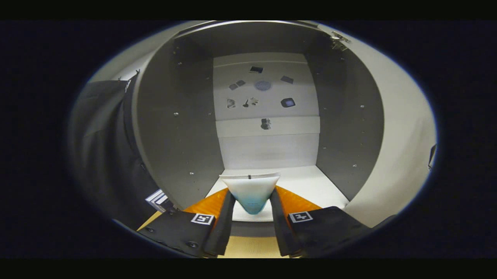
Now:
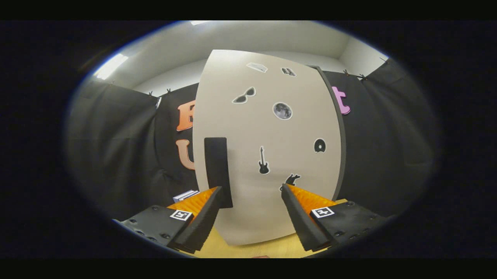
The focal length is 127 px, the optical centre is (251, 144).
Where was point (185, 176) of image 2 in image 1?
hidden
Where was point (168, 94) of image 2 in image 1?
[137, 75]
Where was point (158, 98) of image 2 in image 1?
[127, 81]
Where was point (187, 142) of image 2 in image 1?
hidden
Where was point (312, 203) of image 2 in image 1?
on the gripper
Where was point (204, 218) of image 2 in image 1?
on the gripper
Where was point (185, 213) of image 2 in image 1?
on the gripper
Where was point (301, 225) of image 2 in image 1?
on the gripper
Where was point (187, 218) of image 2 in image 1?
on the gripper
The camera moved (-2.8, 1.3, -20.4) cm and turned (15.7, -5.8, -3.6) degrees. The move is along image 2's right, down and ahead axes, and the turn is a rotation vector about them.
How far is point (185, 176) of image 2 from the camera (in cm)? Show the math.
In image 1: hidden, so can't triangulate
Depth by eye ≈ 94.4 cm
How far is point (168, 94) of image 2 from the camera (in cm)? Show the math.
In image 1: (137, 75)
Lens distortion: too large to triangulate
Depth by eye ≈ 106.9 cm
